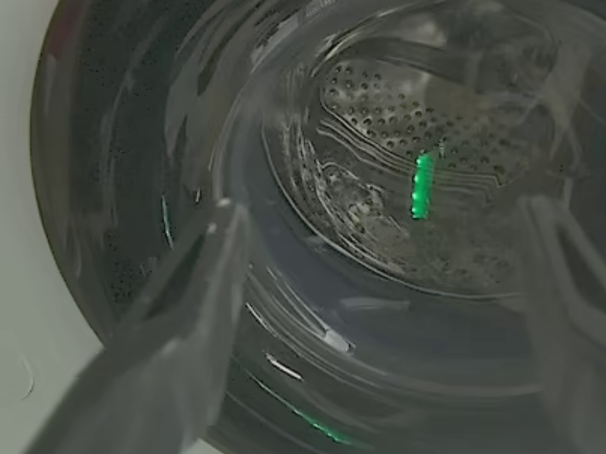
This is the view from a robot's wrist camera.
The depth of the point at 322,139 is 494 millimeters.
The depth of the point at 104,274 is 491 millimeters.
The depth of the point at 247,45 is 406 millimeters.
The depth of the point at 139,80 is 411 millimeters.
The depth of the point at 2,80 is 478 millimeters.
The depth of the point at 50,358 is 613 millimeters.
